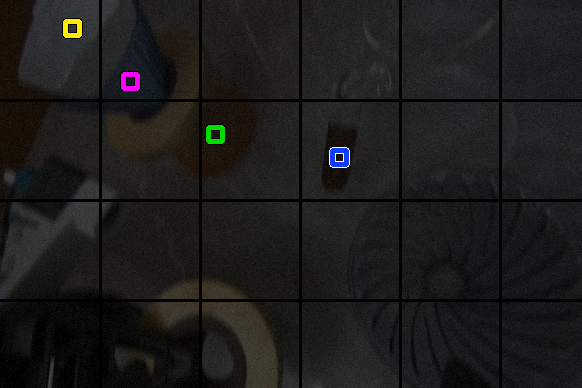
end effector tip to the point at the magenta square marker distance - 8.5 inches
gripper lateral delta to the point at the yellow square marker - left 5.2 inches
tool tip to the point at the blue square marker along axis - 5.4 inches
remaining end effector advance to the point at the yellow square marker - 5.5 inches
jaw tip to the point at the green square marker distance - 12.2 inches
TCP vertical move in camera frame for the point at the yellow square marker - up
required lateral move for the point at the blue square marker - right
